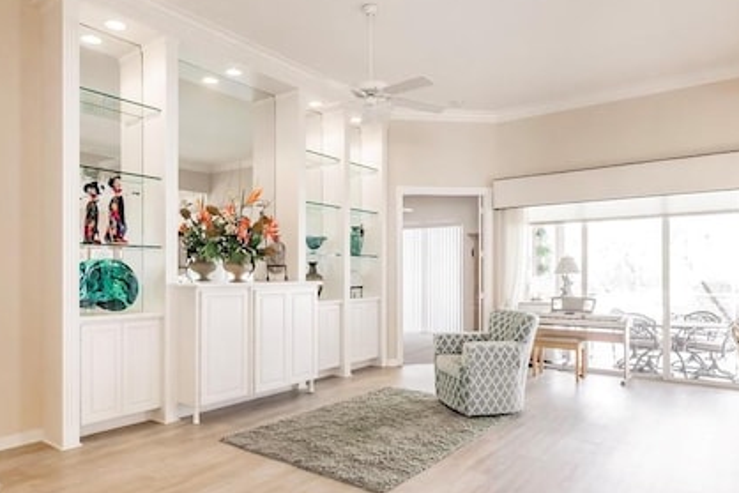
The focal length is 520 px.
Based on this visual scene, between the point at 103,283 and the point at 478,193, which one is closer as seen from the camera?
the point at 103,283

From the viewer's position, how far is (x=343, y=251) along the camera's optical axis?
620cm

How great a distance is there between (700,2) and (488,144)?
3055mm

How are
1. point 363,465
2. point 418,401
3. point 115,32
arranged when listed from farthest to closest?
point 418,401, point 115,32, point 363,465

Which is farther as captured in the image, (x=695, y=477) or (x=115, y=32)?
(x=115, y=32)

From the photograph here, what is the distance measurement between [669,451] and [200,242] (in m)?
3.98

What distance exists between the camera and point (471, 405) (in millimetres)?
4556

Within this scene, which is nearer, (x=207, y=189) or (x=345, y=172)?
(x=207, y=189)

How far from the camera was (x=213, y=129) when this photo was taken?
5.48 meters

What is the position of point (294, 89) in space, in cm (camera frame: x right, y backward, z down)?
(-82, -560, -168)

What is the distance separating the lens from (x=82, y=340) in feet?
11.8

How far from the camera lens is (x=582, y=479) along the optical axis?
3.34 meters

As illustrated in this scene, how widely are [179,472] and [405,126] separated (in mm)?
5261

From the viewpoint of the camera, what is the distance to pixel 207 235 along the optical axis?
14.7 feet

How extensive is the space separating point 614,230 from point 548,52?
2568 millimetres

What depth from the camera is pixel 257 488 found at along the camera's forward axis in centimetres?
300

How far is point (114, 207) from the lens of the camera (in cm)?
405

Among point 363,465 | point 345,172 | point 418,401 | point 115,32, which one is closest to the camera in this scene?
point 363,465

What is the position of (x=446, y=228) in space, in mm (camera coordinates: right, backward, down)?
(1423, -10145, -322)

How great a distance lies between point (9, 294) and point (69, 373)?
2.46 ft

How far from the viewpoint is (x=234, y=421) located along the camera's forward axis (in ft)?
14.2

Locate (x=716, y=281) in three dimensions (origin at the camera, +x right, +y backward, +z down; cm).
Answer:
(382, -619, 41)

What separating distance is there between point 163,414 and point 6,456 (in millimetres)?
1160
